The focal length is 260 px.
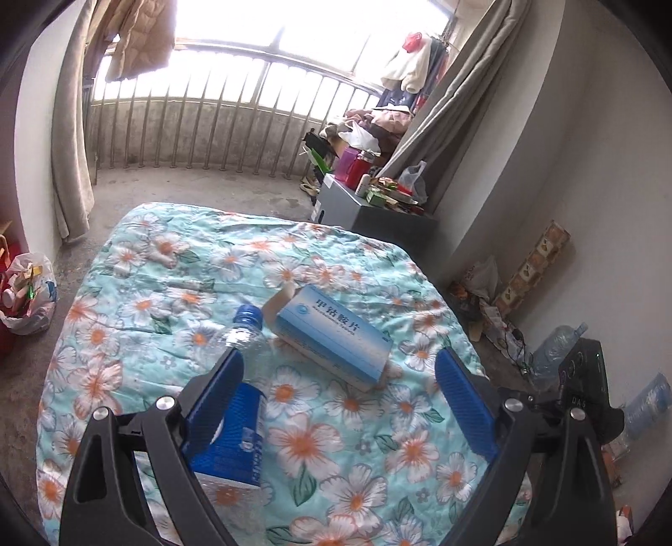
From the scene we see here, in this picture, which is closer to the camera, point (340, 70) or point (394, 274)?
point (394, 274)

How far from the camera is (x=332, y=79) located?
158.0 centimetres

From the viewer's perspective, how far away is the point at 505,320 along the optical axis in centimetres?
132.3

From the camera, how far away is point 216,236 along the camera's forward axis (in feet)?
1.189

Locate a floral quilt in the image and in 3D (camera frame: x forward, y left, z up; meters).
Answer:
(234, 260), at (0.327, 0.136, 0.031)

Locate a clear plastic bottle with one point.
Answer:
[254,365]

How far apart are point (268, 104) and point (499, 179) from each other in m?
1.684

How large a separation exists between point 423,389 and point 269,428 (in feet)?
0.613

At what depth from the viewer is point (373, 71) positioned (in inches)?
66.50

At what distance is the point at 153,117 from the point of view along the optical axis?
1262mm

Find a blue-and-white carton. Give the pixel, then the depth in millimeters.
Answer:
(331, 334), 271 millimeters

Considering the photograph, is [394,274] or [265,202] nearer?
[394,274]

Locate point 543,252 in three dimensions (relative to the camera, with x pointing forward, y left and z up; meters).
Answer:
(1.107, -1.170, 0.175)

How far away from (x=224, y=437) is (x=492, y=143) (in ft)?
4.925

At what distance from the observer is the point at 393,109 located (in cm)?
136.9

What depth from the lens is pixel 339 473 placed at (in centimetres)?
18.3

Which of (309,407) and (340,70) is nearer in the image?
(309,407)

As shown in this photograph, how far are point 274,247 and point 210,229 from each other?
111 millimetres

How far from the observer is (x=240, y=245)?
354mm

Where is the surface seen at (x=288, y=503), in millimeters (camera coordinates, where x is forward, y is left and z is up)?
(148, 38, -176)
